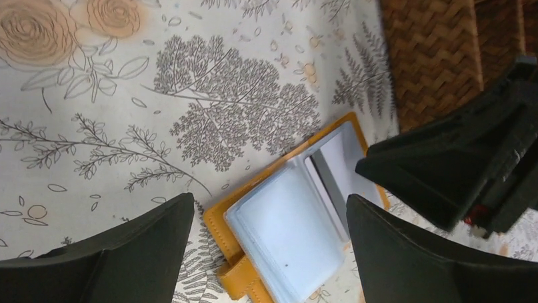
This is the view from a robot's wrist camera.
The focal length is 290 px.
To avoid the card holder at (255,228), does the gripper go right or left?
right
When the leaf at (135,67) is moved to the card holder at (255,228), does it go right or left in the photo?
right
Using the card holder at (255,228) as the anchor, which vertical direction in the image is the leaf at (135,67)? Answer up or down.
up
